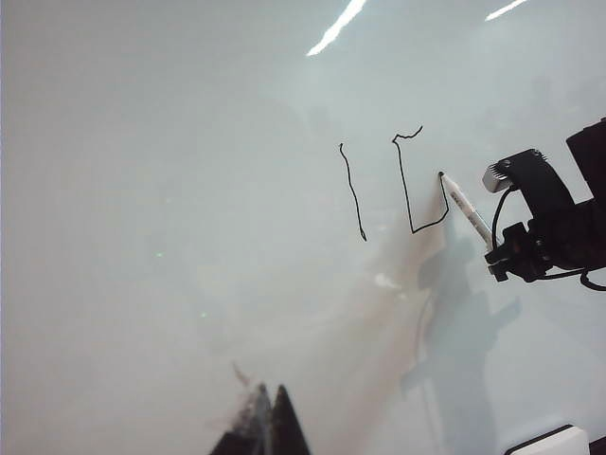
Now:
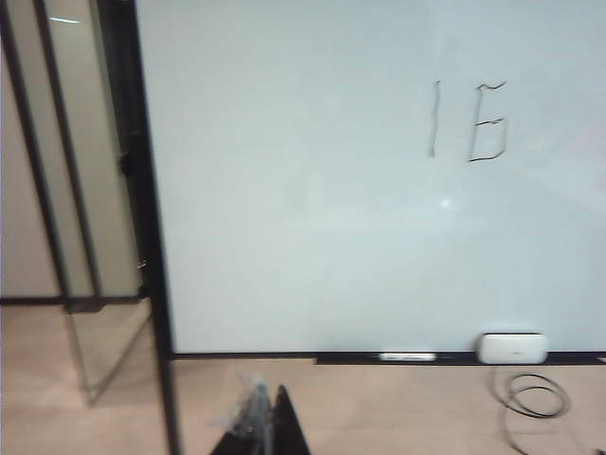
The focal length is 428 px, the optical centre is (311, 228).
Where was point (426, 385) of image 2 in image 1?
out of view
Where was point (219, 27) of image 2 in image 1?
[8, 143]
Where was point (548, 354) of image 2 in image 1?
[590, 446]
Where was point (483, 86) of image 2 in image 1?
[397, 138]
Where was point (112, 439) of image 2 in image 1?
out of view
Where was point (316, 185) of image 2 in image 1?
[219, 325]
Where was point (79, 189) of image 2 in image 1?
out of view
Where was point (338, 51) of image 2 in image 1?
[198, 137]
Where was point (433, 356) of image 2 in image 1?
out of view
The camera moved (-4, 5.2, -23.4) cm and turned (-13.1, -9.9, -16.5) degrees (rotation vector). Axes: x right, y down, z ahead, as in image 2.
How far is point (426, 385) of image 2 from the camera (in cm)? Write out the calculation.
In image 1: out of view, so can't triangulate
Depth by eye: about 180.4 cm
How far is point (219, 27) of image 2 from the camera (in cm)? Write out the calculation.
In image 1: (8, 143)
Lens distortion: small
With the camera's turn undone = (8, 143) rotated by (13.1, 9.9, 16.5) degrees = (134, -25)
Disparity in x = 134 - 219 = -85 px
Pixels from centre = 134 - 311 = -177 px
Depth = (focal length * move right - pixels from centre * move ahead) / disparity = (428 * (-4) - (-177) * (-23.4)) / (-85) = (-1712 - 4141.8) / (-85) = -5853.8 / (-85) = 68.9 cm
